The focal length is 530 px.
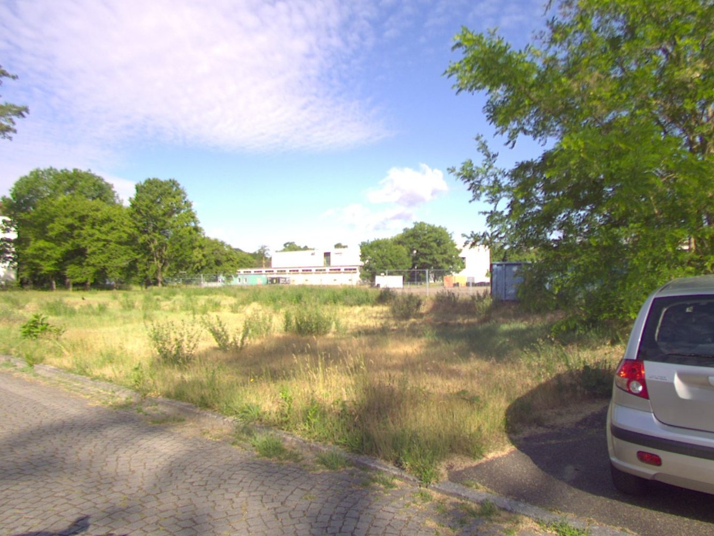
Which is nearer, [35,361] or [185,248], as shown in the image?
[35,361]

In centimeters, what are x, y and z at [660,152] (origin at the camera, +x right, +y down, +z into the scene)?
(359, -133, 609)

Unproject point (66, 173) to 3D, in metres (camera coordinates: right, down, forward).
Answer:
(-43.57, -13.82, 82.28)

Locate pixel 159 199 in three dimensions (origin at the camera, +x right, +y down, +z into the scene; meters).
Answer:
(-20.24, -6.86, 55.83)

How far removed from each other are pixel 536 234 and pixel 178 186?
53.2 metres

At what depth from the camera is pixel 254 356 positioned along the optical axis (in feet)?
34.9

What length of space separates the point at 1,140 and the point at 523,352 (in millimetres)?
61535

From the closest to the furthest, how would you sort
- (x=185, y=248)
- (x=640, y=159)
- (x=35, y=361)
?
(x=640, y=159)
(x=35, y=361)
(x=185, y=248)

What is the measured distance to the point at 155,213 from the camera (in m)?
52.0

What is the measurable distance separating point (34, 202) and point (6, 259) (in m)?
8.57

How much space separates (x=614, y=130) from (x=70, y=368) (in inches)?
360

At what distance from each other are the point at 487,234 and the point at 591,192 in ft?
7.28

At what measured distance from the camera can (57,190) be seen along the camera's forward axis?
260 feet

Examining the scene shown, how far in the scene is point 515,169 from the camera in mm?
11556

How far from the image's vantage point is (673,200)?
654cm

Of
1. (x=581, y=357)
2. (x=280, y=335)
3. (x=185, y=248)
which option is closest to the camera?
(x=581, y=357)

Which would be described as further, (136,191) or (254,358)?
(136,191)

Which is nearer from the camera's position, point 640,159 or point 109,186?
point 640,159

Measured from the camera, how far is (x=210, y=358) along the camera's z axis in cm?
1038

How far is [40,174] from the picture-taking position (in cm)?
8067

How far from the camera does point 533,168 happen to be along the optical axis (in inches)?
457

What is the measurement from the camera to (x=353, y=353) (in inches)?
389

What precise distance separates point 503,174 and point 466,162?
2.63 ft
